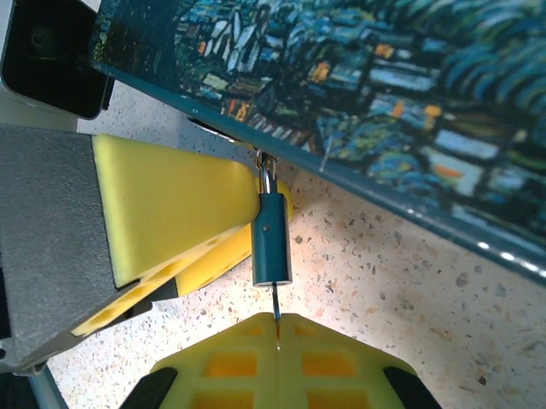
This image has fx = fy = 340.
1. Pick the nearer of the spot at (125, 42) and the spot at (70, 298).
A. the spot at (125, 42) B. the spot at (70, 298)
B
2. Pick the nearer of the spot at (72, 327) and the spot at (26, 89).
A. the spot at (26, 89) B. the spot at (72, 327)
B
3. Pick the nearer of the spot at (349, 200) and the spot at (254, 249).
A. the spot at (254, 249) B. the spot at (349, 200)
A
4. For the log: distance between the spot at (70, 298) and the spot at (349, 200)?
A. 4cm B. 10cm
B
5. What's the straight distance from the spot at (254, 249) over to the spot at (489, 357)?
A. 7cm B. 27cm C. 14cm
A
